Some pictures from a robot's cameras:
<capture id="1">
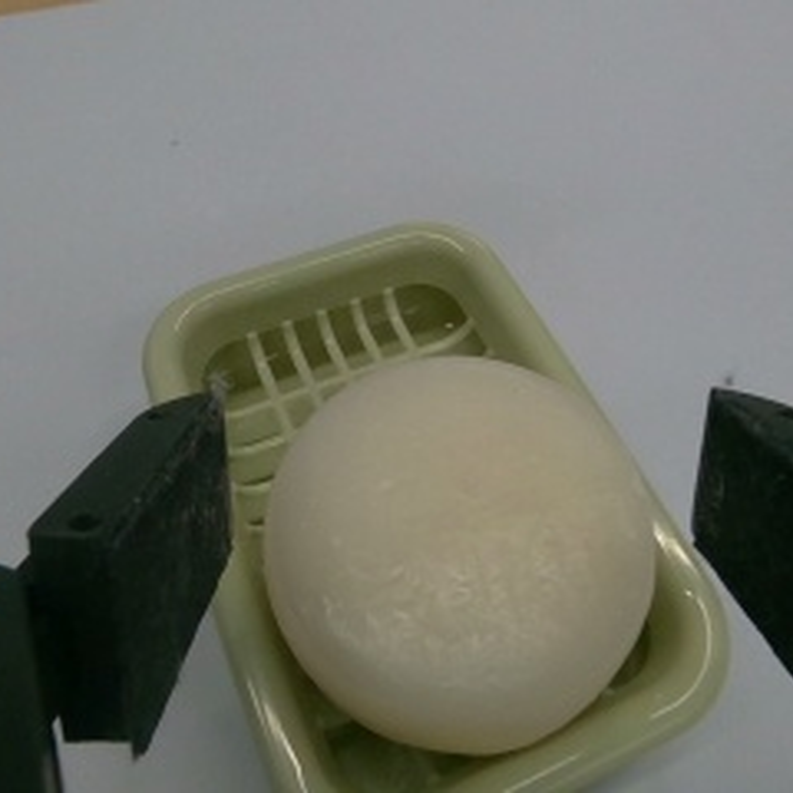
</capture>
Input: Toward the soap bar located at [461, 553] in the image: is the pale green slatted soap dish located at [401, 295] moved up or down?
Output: down
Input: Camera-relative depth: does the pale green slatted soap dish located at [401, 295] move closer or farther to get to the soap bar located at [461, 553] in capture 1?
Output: closer
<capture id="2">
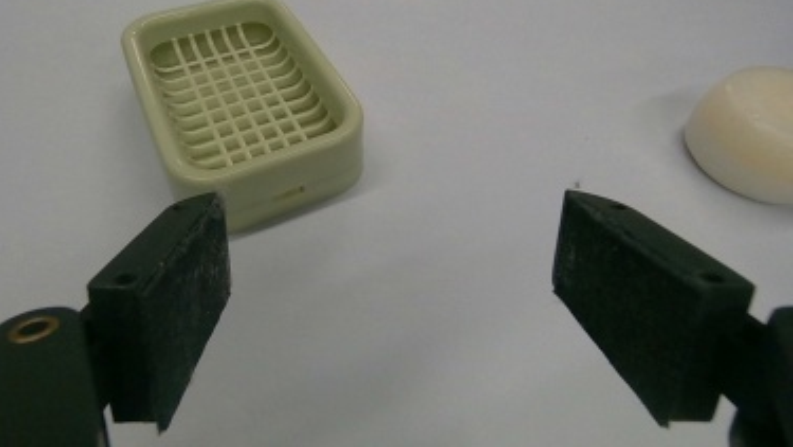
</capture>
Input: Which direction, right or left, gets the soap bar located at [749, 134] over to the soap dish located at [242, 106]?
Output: left
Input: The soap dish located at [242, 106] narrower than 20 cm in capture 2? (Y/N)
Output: Y
